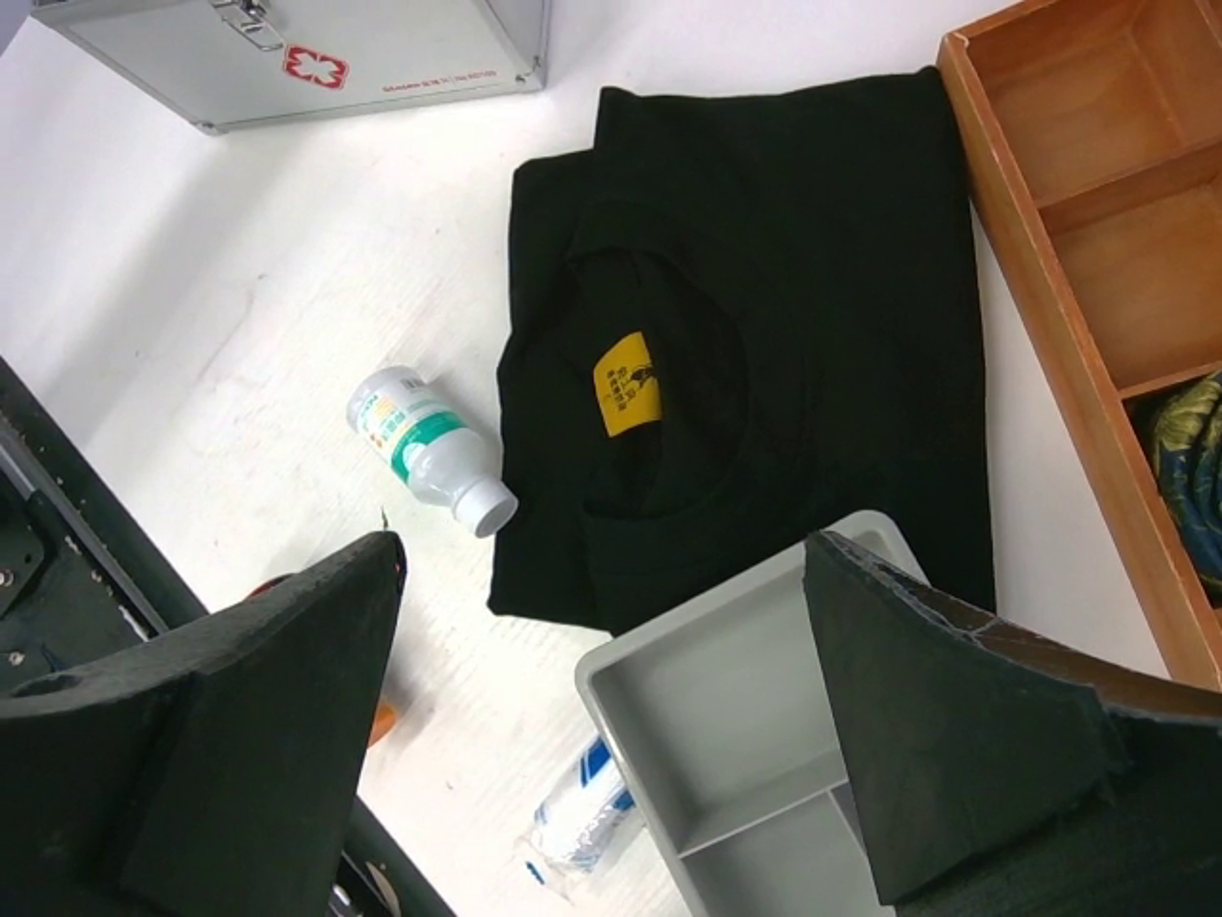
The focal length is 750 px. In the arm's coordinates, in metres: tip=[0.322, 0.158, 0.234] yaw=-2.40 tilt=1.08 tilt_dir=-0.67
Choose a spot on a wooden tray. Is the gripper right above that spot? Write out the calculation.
Wooden tray: pixel (1089, 100)
Spot straight below the gripper: (727, 569)
Gap right in the picture ≈ 0.170 m
Gap up in the picture ≈ 0.212 m
Picture right, in the arm's axes = (cos(yaw), sin(yaw)) = (cos(-2.40), sin(-2.40)) = (-0.737, -0.675)
Picture up, in the arm's axes = (-sin(yaw), cos(yaw)) = (0.675, -0.737)
Move = gap right × picture right + gap up × picture up = 0.170 × (-0.737, -0.675) + 0.212 × (0.675, -0.737) = (0.018, -0.271) m
New position = tip + move = (0.322, 0.158) + (0.018, -0.271) = (0.340, -0.113) m
Length of the move = √(0.018² + (-0.271)²) = 0.272 m
Lined up (within 0.02 m)? 0.272 ≥ 0.02, so no
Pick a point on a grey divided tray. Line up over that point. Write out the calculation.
Grey divided tray: pixel (707, 702)
Spot straight below the gripper: (727, 569)
Gap right in the picture ≈ -0.012 m
Gap up in the picture ≈ -0.057 m
Picture right, in the arm's axes = (cos(yaw), sin(yaw)) = (cos(-2.40), sin(-2.40)) = (-0.737, -0.675)
Picture up, in the arm's axes = (-sin(yaw), cos(yaw)) = (0.675, -0.737)
Move = gap right × picture right + gap up × picture up = -0.012 × (-0.737, -0.675) + (-0.057) × (0.675, -0.737) = (-0.030, 0.050) m
New position = tip + move = (0.322, 0.158) + (-0.030, 0.050) = (0.292, 0.208) m
Length of the move = √((-0.030)² + 0.050²) = 0.058 m
Lined up before moving (within 0.02 m)? 0.058 ≥ 0.02, so no
